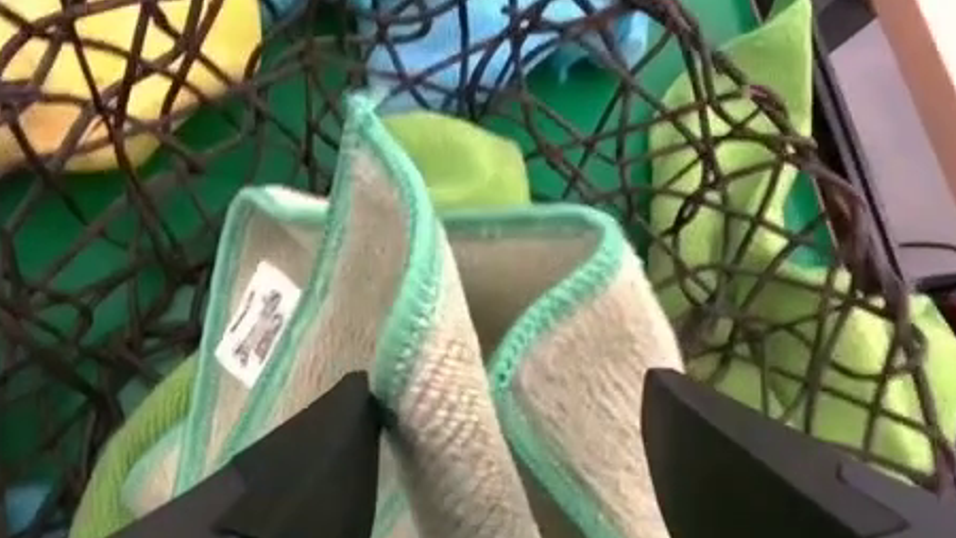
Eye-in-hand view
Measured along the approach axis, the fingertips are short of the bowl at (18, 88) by nine centimetres.
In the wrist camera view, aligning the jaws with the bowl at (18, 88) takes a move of twelve centimetres to the left and four centimetres up.
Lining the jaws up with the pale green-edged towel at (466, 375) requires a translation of one centimetre to the left and one centimetre up.
